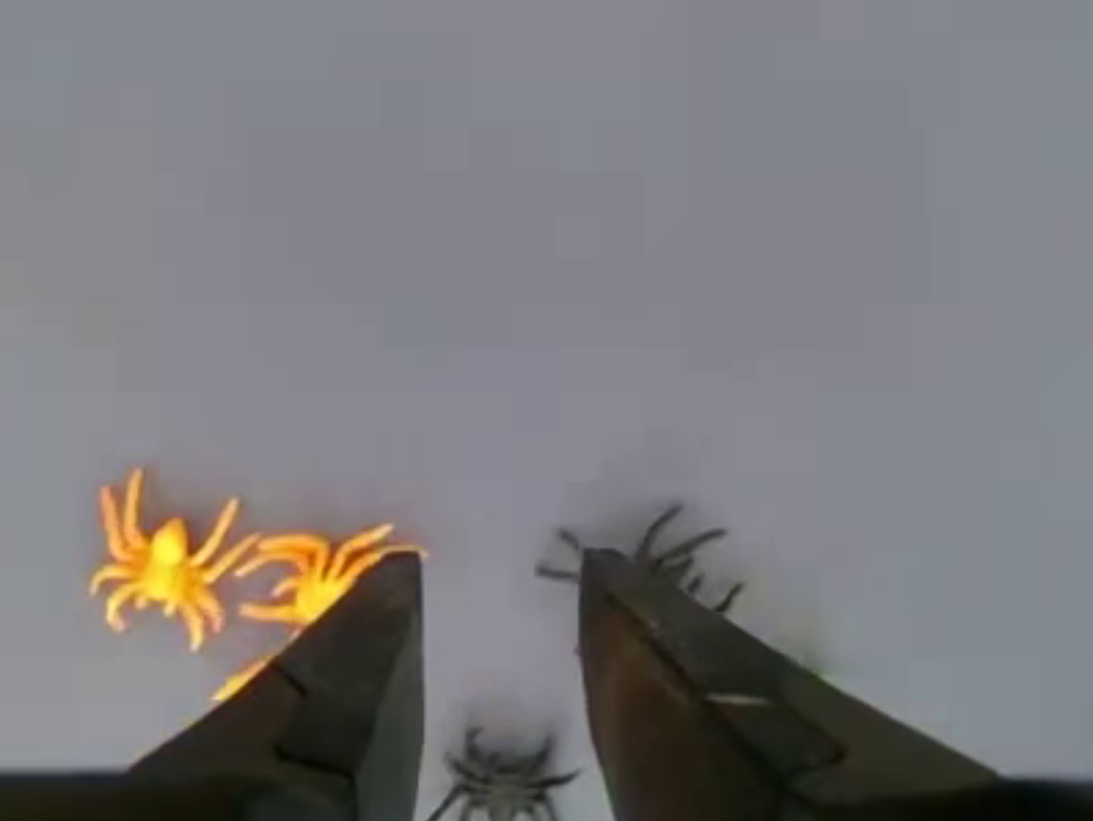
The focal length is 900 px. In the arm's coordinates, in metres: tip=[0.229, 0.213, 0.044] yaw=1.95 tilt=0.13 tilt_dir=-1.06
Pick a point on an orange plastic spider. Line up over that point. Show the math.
Orange plastic spider: pixel (169, 574)
Where the gripper would land: (519, 450)
Gap right in the picture ≈ -0.062 m
Gap up in the picture ≈ -0.025 m
Picture right, in the arm's axes = (cos(yaw), sin(yaw)) = (cos(1.95), sin(1.95)) = (-0.370, 0.929)
Picture up, in the arm's axes = (-sin(yaw), cos(yaw)) = (-0.929, -0.370)
Move = gap right × picture right + gap up × picture up = -0.062 × (-0.370, 0.929) + (-0.025) × (-0.929, -0.370) = (0.046, -0.048) m
Target = tip + move = (0.229, 0.213) + (0.046, -0.048) = (0.275, 0.165) m
Distance to move = √(0.046² + (-0.048)²) = 0.066 m
Already lined up (within 0.02 m)? 0.066 ≥ 0.02, so no
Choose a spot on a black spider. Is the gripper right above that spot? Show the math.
Black spider: pixel (499, 781)
Where the gripper would land: (519, 450)
Gap right in the picture ≈ 0.000 m
Gap up in the picture ≈ -0.071 m
Picture right, in the arm's axes = (cos(yaw), sin(yaw)) = (cos(1.95), sin(1.95)) = (-0.370, 0.929)
Picture up, in the arm's axes = (-sin(yaw), cos(yaw)) = (-0.929, -0.370)
Move = gap right × picture right + gap up × picture up = 0.000 × (-0.370, 0.929) + (-0.071) × (-0.929, -0.370) = (0.066, 0.026) m
Target = tip + move = (0.229, 0.213) + (0.066, 0.026) = (0.295, 0.239) m
Distance to move = √(0.066² + 0.026²) = 0.071 m
Lined up (within 0.02 m)? 0.071 ≥ 0.02, so no
